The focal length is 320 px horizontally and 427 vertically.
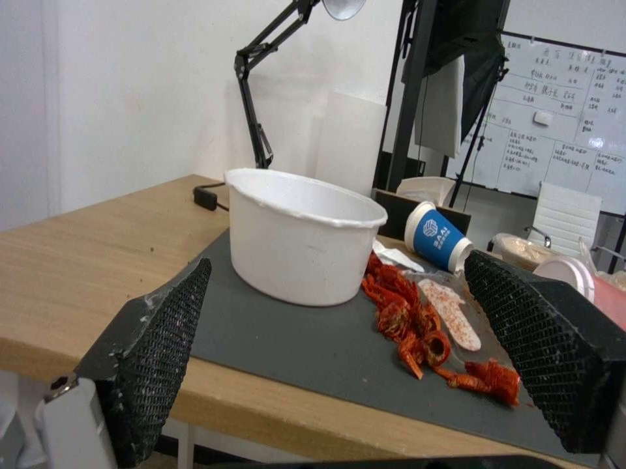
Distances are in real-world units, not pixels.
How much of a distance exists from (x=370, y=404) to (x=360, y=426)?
0.90 inches

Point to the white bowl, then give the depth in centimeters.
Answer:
(304, 240), 33.7 centimeters

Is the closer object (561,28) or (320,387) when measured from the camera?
(320,387)

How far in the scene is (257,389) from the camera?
0.814ft

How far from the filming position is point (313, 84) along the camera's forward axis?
0.779 meters

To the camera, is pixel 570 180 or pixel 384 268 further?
pixel 570 180

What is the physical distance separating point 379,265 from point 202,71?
60.2cm

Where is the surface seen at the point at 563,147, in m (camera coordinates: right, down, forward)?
(1.887, -0.516, 2.334)

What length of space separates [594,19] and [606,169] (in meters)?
0.814

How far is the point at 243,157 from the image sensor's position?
85.1cm

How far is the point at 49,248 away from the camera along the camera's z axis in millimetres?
357

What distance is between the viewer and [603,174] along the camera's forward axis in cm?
234.9

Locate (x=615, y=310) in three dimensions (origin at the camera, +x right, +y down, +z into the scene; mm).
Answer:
(414, 72, 425)

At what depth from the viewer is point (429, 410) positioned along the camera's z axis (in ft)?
0.876

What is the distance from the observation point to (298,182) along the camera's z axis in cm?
52.0

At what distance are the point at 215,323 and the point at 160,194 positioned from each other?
0.396 meters

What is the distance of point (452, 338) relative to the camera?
0.364 metres
